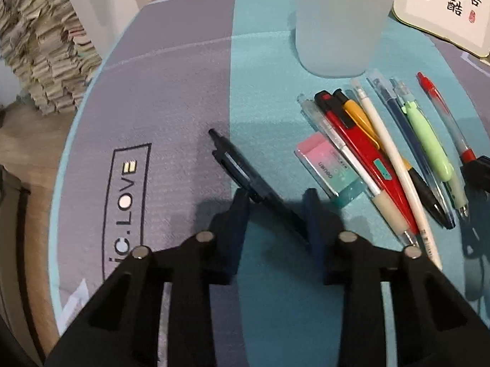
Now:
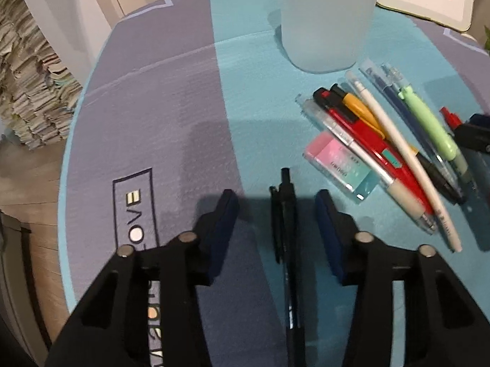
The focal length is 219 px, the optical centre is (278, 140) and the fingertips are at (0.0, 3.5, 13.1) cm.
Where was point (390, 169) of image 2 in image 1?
[378, 180]
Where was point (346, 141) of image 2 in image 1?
[338, 145]
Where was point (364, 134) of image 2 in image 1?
[358, 141]
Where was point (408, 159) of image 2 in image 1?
[399, 172]
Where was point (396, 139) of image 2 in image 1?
[390, 151]
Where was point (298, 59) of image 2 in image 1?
[308, 62]
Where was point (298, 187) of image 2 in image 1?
[284, 181]
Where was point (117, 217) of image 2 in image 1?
[111, 183]
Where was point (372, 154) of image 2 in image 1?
[363, 162]
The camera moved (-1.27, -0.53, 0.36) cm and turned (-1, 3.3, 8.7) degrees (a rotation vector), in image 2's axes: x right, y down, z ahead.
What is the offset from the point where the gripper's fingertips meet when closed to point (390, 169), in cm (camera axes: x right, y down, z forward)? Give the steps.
Same point in image 1: (378, 180)
Lens distortion: significant, but it mostly cancels in the depth
With the camera's turn undone = (378, 180) rotated by (1, -3.3, -8.7) degrees = (367, 161)
Parallax in x = 367 - 390 = -23 px
Pixels from centre = 367 - 278 = 89 px
Depth = (focal length · move right - pixels from centre · move ahead) / parallax = (219 · (-1.27) - 89 · 0.36) / (-23) = (-278.13 - 32.04) / (-23) = -310.17 / (-23) = 13.5 cm
Right of the camera ≈ 7.6 cm
Down from the camera ≈ 2.0 cm
Offset = (right, down, depth) - fingertips = (7.6, 2.0, 13.5) - (0.0, 3.5, 13.1) = (7.6, -1.5, 0.4) cm
Between the fingers? no
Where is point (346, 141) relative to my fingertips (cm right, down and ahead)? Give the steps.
Same point in image 1: (338, 145)
Lens distortion: small
With the camera's turn undone = (338, 145) rotated by (1, -3.3, -8.7) degrees = (324, 133)
Parallax in x = 324 - 346 = -22 px
Pixels from centre = 324 - 278 = 46 px
Depth = (focal length · move right - pixels from centre · move ahead) / parallax = (219 · (-1.27) - 46 · 0.36) / (-22) = (-278.13 - 16.56) / (-22) = -294.69 / (-22) = 13.4 cm
Right of the camera = (x - centre x) · depth / focal length = (346 - 278) · 13.4 / 219 = 4.2 cm
Down from the camera = (y - centre y) · depth / focal length = (141 - 140) · 13.4 / 219 = 0.1 cm
Offset = (right, down, depth) - fingertips = (4.2, 0.1, 13.4) - (0.0, 3.5, 13.1) = (4.2, -3.4, 0.3) cm
Between the fingers? no
